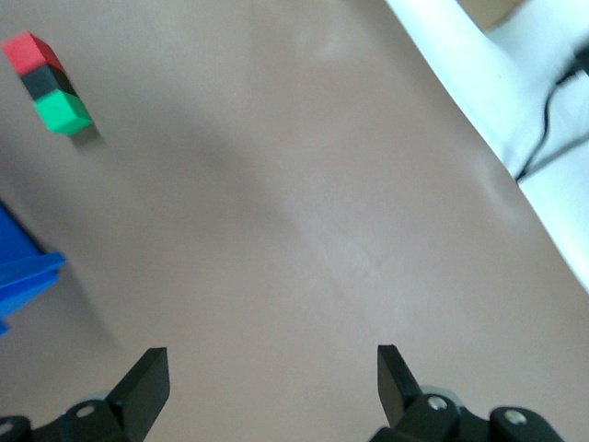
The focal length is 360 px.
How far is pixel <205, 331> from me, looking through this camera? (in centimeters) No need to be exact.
47 centimeters, roughly.
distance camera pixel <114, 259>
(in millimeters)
The camera is 460 millimeters from pixel <114, 259>.
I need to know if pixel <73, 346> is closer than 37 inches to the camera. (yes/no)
yes
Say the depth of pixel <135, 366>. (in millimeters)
It's 130 millimeters away.
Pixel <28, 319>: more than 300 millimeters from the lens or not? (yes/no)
yes
